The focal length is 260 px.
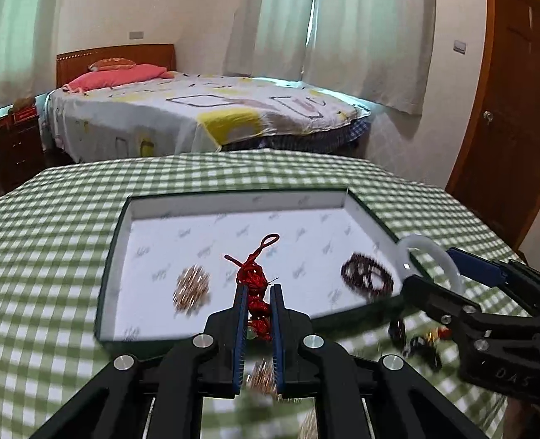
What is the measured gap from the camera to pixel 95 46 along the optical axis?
5.089 feet

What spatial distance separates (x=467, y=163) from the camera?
1.323m

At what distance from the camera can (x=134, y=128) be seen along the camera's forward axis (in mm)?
692

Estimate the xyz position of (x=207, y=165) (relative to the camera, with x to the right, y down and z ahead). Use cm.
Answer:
(-12.3, -10.9, 49.5)

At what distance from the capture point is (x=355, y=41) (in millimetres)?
1339

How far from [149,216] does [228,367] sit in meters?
0.292

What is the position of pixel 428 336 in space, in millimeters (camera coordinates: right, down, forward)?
(168, 120, 211)

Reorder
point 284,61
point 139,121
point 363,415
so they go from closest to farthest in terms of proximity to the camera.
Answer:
point 363,415, point 139,121, point 284,61

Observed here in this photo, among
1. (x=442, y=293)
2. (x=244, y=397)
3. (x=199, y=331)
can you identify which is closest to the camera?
(x=442, y=293)

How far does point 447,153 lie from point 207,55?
2268 mm

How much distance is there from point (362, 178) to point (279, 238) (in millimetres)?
299

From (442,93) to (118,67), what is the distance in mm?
2421

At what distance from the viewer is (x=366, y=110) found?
5.182 feet

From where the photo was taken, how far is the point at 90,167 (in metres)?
0.460

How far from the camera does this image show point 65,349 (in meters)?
0.148

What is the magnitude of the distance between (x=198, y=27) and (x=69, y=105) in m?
1.686

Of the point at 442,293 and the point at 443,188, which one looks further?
the point at 443,188

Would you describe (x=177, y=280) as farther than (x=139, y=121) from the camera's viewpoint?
No

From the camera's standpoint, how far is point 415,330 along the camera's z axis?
8.71 inches

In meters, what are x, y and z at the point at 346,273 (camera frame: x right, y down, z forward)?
(0.086, 0.060, 0.275)

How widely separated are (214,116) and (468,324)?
63.4 cm

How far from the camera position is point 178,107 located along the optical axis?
64.1 centimetres
